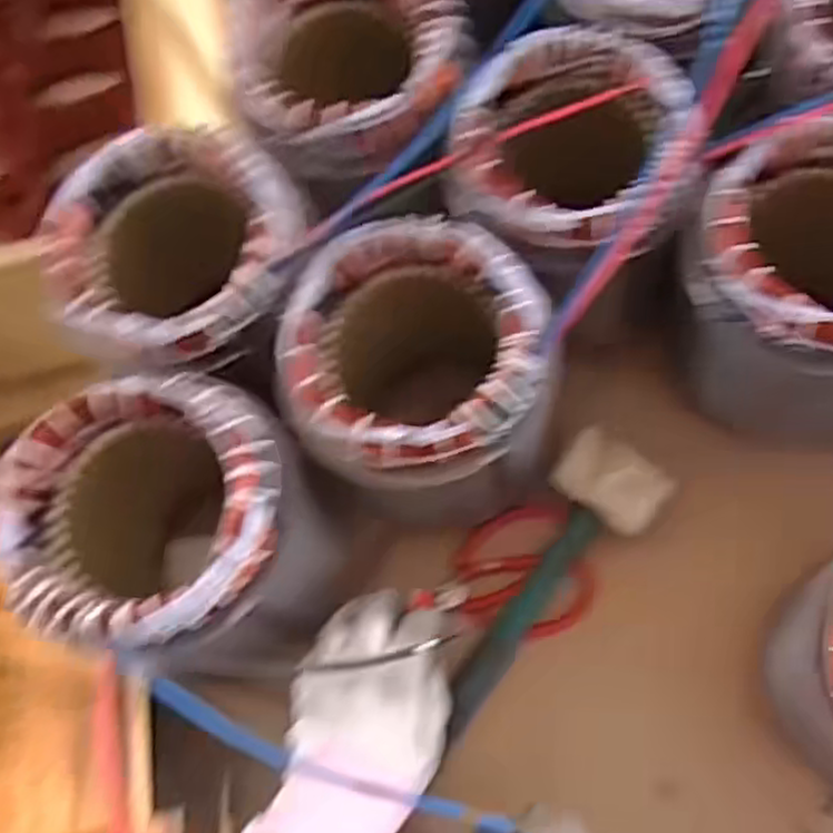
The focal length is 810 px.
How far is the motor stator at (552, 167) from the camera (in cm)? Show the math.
Edges: (672, 58), (583, 335)
True size ≈ 18.5 cm
Size in the image = sqrt((672 - 583)^2 + (335 - 58)^2) = 291 px
Distance from the camera = focal length * true size / size in the image = 810 * 18.5 / 291 = 51.5 cm
